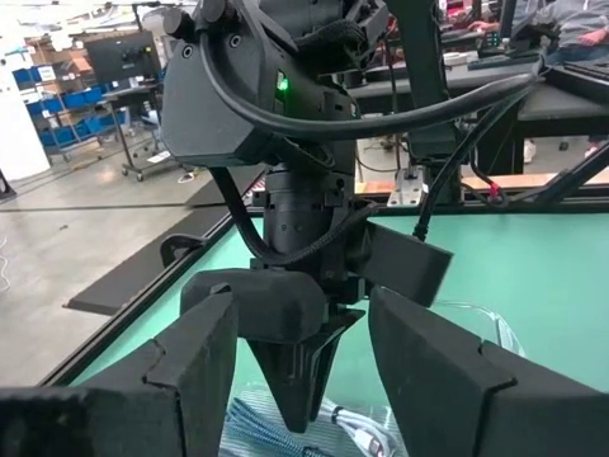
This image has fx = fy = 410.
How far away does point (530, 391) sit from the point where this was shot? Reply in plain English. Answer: The distance from the camera to point (530, 391) comes out to 5.9 cm.
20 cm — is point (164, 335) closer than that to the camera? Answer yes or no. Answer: yes
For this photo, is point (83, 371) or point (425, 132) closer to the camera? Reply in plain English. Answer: Between point (83, 371) and point (425, 132), the lens is nearest to point (83, 371).
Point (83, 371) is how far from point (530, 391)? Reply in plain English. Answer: Measured in 3D, the distance from point (530, 391) to point (83, 371) is 51.8 cm.
